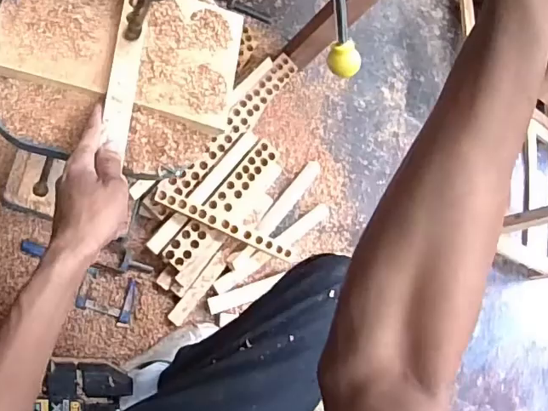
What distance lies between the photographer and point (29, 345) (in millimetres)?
344

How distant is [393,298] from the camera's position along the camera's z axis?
0.906ft

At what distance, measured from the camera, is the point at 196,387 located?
507mm

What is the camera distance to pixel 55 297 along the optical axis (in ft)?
1.195

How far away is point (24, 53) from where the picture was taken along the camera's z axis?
1.481ft

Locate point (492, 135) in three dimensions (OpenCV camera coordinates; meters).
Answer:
(0.108, -0.032, 0.236)

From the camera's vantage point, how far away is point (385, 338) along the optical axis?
0.282m

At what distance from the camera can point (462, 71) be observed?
249 mm

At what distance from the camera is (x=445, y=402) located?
0.270 m

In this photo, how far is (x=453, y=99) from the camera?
25.2 centimetres

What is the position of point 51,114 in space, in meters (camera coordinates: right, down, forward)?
(-0.214, -0.091, 0.473)
